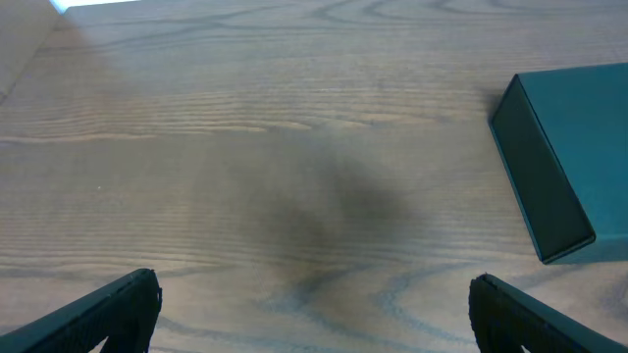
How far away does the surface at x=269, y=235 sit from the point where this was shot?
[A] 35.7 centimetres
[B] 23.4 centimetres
[A]
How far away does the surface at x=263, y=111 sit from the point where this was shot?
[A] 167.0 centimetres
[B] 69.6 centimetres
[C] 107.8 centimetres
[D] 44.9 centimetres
[D]
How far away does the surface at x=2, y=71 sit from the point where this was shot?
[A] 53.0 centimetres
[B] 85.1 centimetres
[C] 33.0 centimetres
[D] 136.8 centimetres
[A]
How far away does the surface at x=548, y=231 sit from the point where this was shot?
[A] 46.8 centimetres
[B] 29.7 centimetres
[B]
